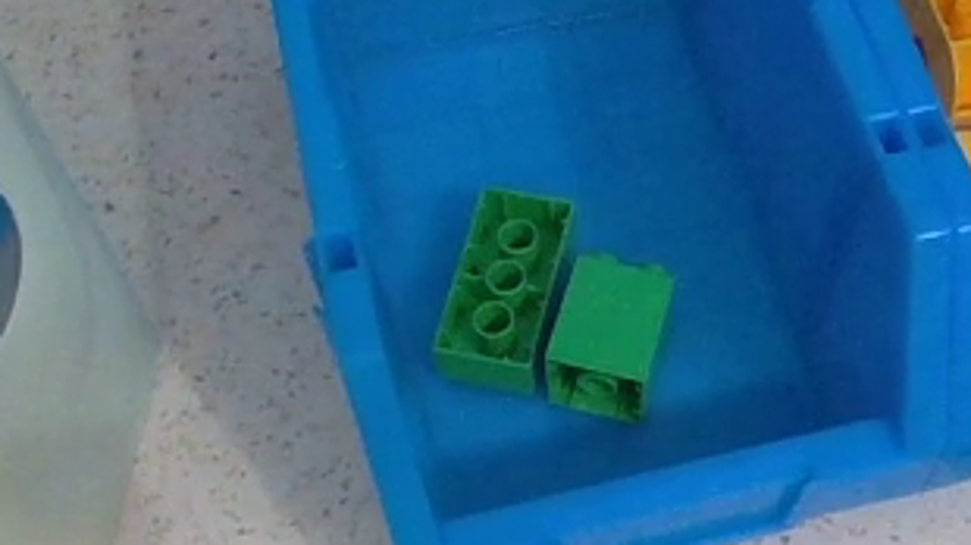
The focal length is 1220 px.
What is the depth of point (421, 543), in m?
0.314
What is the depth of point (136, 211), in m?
0.432
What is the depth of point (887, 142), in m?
0.321
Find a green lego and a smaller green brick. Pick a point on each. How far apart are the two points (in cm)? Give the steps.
Green lego: at (515, 252), depth ≈ 39.8 cm
Smaller green brick: at (606, 336), depth ≈ 37.4 cm
Offset in the image plane ≈ 4.2 cm
Depth offset = 39.8 − 37.4 = 2.4 cm
Total distance = √(offset in the image plane² + depth offset²) = √(4.2² + 2.4²) = 4.8 cm
